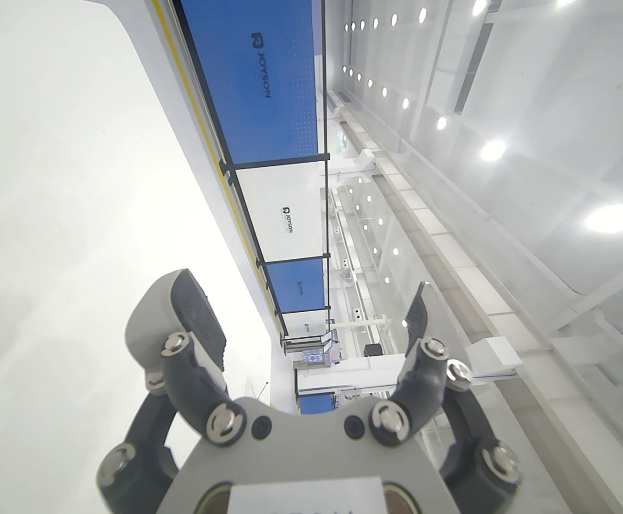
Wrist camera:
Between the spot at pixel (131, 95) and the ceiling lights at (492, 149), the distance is 3.55 meters.
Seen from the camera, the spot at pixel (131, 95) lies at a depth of 0.29 meters.
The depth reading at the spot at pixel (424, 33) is 3.15 meters.
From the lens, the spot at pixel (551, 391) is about 2.20 meters away.
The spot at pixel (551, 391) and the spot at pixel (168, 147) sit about 3.68 meters from each other.
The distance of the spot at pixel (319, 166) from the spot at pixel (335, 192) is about 4.26 meters.
